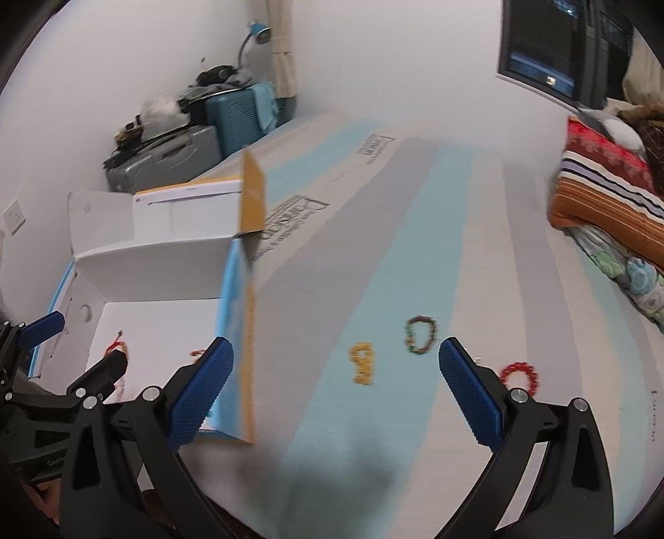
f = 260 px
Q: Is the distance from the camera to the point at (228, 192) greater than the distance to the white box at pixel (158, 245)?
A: Yes
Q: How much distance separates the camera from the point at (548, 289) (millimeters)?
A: Roughly 436 millimeters
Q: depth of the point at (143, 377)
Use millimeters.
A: Roughly 268 millimeters
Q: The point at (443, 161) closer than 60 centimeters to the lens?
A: No
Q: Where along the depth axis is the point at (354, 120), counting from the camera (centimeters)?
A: Roughly 108.7 centimeters
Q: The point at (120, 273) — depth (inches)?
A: Roughly 12.1 inches
